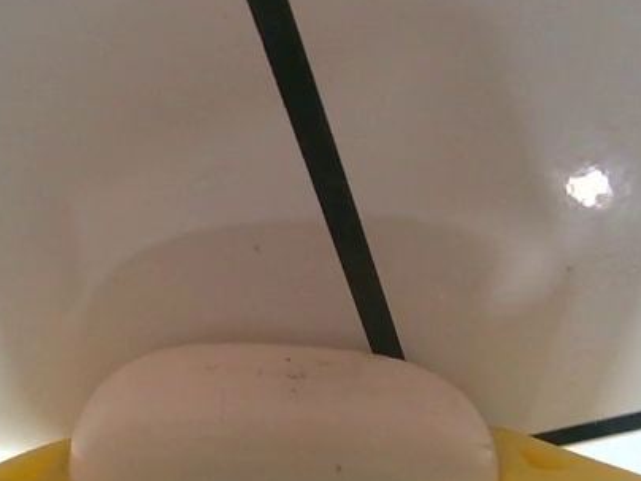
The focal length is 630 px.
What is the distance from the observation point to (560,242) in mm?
79

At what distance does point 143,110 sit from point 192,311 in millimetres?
28

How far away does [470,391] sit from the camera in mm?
92

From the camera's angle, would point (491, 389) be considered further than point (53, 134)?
Yes

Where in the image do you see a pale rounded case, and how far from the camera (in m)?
(284, 450), 0.070 m

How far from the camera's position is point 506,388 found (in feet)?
0.301

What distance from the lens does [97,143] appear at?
6.9cm

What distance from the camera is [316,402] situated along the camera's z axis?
73 mm

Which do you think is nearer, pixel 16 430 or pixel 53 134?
pixel 53 134

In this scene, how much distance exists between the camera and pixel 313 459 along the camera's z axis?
70 mm

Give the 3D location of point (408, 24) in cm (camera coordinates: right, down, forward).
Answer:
(0.9, -2.2, 6.5)

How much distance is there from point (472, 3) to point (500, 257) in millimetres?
31

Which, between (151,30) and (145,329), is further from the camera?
(145,329)

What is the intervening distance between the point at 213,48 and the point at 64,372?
52 millimetres

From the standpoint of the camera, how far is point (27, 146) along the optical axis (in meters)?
0.069

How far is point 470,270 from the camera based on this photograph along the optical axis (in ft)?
0.265

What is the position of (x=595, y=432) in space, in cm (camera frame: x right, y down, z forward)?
(4.1, 2.9, 9.8)
